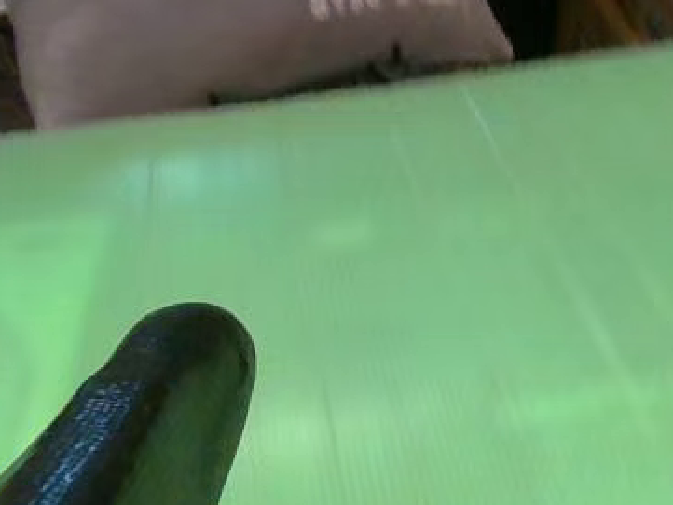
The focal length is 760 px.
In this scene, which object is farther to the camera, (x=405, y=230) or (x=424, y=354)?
(x=405, y=230)

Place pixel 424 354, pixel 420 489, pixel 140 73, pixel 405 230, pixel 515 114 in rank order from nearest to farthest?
1. pixel 420 489
2. pixel 424 354
3. pixel 405 230
4. pixel 515 114
5. pixel 140 73

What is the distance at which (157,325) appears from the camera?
0.10 meters

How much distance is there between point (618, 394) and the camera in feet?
0.82

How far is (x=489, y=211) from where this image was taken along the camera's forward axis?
1.093 feet

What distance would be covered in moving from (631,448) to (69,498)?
21.0 cm

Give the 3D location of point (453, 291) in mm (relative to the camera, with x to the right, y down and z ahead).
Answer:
(46, 16, 297)

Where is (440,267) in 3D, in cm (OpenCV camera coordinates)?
(4.3, 0.7, 30.9)

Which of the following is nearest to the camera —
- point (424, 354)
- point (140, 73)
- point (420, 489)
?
point (420, 489)

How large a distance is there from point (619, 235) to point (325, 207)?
12.9 cm

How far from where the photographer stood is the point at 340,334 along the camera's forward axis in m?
0.28

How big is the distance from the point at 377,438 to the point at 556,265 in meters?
0.11

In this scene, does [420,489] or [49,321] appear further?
[49,321]

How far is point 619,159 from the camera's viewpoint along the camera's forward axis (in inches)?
13.94

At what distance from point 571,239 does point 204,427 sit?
0.839 ft

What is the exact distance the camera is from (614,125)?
37.5 centimetres

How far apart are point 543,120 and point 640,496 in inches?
8.62

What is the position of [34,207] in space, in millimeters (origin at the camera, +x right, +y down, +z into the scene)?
(-136, -20, 365)

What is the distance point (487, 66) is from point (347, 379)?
1.620ft

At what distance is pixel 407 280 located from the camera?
30.5 cm

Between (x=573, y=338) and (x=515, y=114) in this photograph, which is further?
(x=515, y=114)

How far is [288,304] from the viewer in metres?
0.30

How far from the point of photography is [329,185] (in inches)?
14.16
